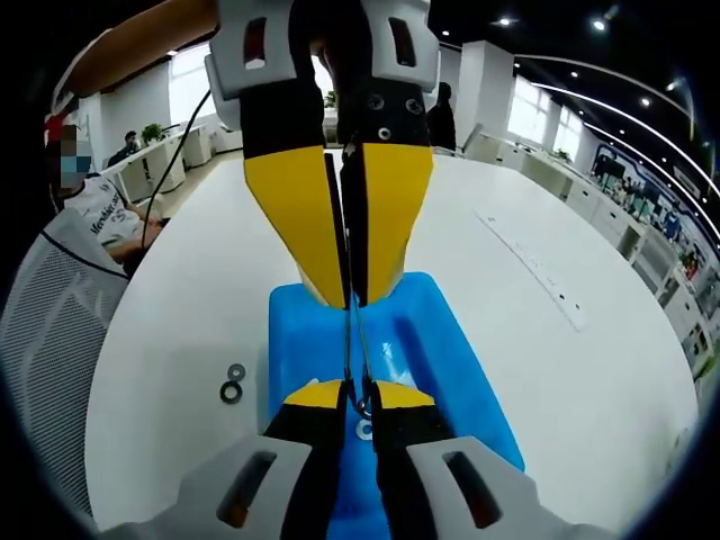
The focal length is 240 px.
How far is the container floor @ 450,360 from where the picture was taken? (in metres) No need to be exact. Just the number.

0.14

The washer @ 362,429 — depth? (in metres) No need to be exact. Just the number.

0.14

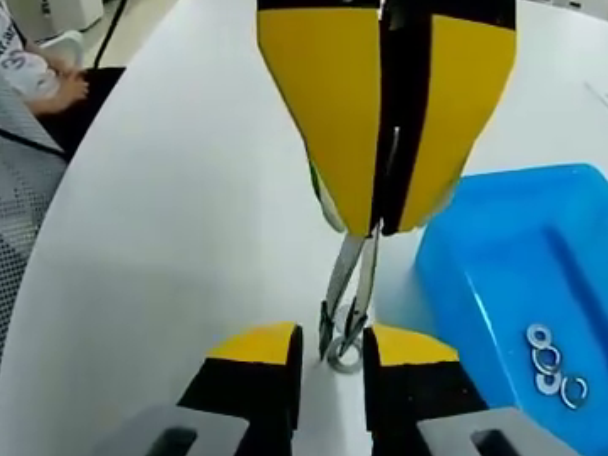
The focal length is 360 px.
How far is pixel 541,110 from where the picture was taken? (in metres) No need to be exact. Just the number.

0.29

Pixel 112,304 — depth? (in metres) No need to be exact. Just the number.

0.17

